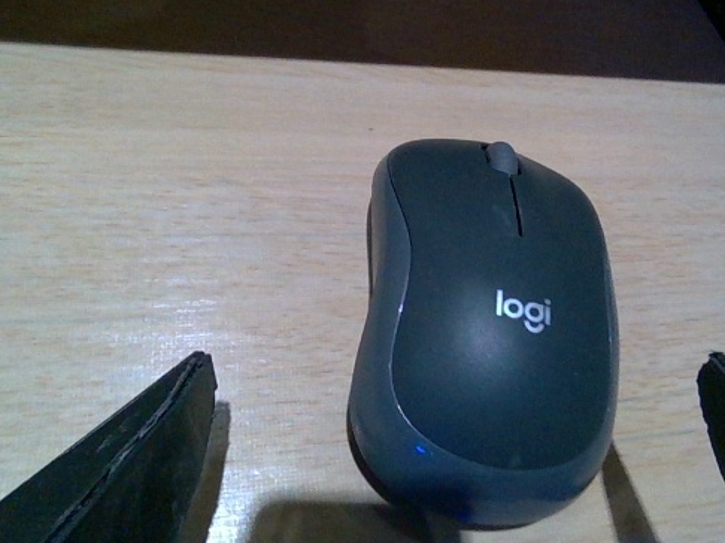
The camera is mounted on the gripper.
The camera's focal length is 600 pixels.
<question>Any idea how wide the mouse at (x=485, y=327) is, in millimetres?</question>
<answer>Looks like 51 mm.</answer>
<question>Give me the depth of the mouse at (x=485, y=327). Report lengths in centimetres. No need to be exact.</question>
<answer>About 11 cm from the camera.</answer>
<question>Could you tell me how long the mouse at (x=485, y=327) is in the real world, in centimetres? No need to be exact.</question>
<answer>9 cm.</answer>
